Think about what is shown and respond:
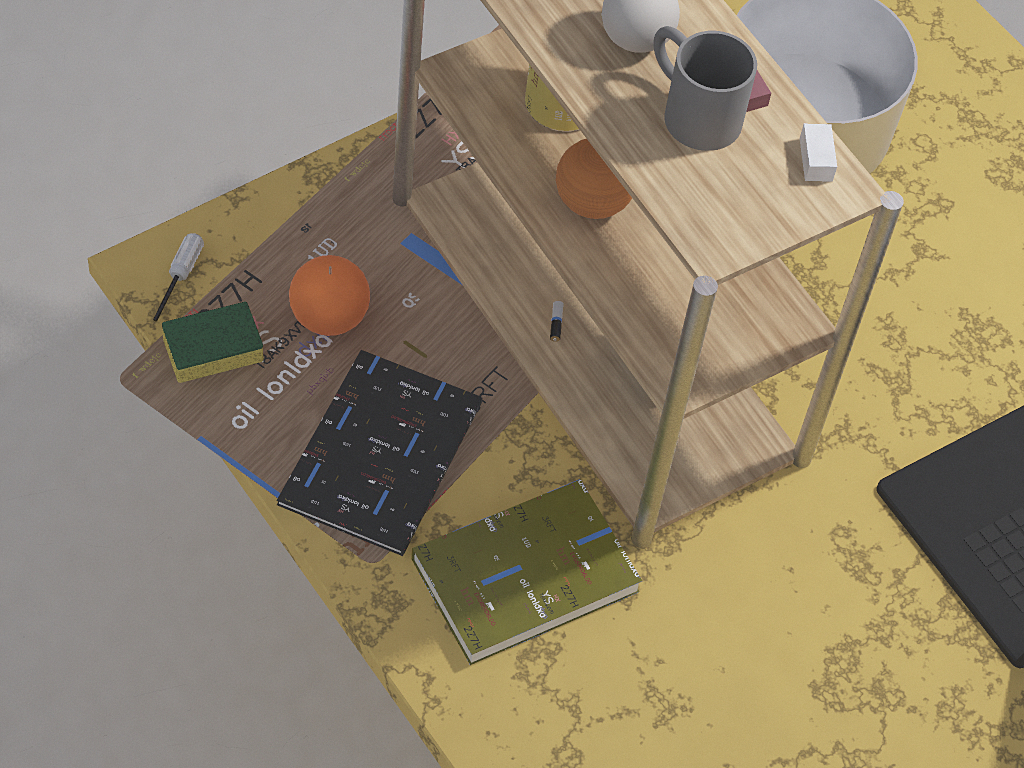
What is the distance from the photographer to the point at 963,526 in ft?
7.217

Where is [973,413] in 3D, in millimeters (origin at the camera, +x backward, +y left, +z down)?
(-2289, -465, 30)

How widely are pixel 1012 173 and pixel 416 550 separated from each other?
815 mm

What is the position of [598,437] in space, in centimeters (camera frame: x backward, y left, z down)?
(-222.7, -8.5, 5.2)

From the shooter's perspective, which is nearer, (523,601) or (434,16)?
(523,601)

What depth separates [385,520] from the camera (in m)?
2.155

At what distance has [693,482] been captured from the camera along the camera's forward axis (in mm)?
2207

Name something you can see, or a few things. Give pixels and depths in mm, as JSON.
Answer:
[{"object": "mug", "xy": [706, 86], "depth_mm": 1942}, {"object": "block", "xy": [818, 152], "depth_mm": 1896}]

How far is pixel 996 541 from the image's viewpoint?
219.3cm

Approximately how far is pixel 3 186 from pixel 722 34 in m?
1.514

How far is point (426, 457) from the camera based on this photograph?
2.198m

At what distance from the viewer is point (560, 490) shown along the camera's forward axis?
2175 millimetres

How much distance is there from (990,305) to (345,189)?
0.684m

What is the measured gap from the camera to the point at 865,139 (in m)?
2.374

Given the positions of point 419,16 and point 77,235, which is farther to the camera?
point 77,235

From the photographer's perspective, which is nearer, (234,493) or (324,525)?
(324,525)

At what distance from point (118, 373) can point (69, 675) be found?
0.438m

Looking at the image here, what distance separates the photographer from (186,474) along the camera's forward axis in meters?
2.893
